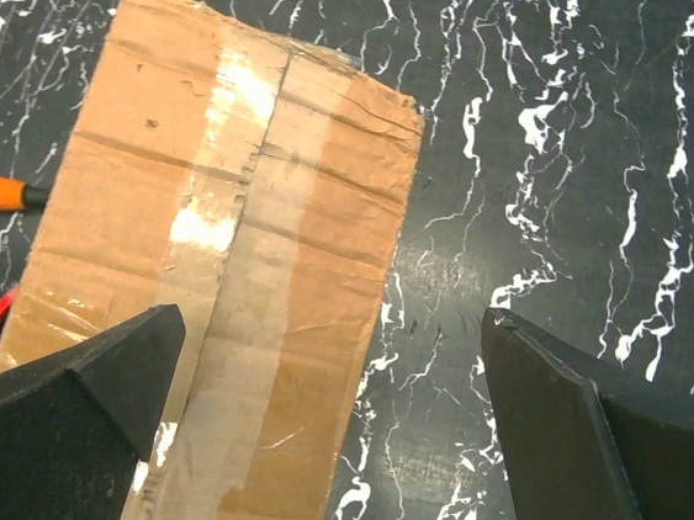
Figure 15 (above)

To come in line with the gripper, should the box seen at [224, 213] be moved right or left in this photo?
right
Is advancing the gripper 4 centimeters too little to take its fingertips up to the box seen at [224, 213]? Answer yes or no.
yes
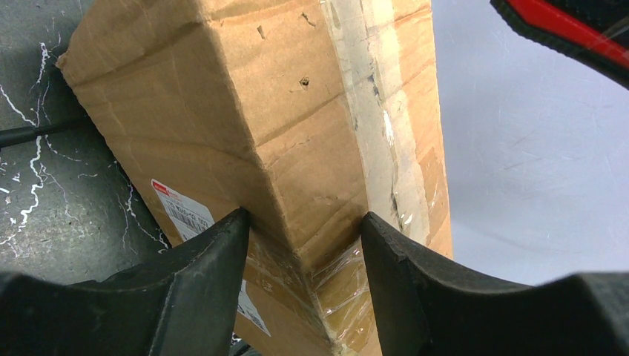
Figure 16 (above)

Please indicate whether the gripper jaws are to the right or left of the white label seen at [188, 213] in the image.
right
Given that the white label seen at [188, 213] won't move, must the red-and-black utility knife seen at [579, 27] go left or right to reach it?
left
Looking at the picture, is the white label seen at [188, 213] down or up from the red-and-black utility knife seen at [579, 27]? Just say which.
down
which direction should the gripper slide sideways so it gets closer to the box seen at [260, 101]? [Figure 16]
left
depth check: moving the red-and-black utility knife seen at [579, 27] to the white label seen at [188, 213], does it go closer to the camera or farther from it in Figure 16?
farther
